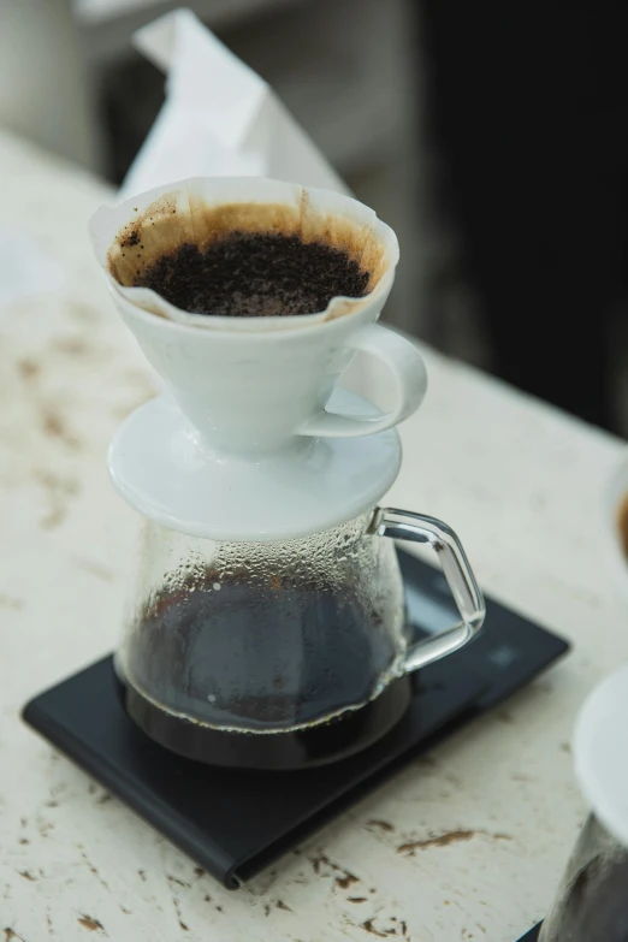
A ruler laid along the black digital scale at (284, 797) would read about 19.7 cm.
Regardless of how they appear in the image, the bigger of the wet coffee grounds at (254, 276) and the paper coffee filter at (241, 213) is the paper coffee filter.
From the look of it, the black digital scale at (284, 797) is 69.7 cm from the camera.
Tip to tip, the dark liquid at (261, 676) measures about 11.2 cm.
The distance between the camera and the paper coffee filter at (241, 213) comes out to 67.3 cm.
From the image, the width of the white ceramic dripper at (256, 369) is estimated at 11.2 cm.
